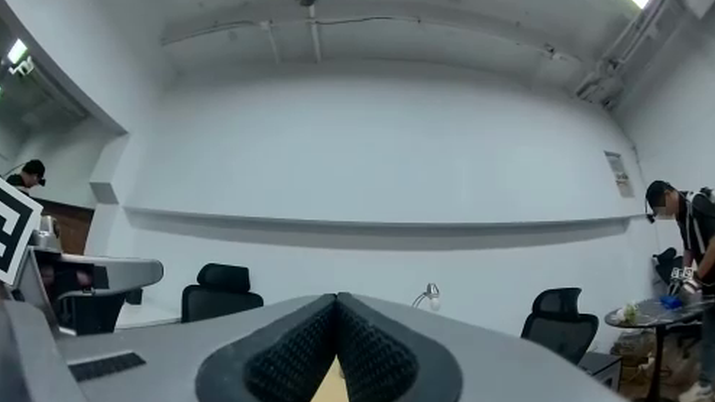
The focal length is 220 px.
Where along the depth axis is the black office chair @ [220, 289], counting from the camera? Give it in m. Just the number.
1.265
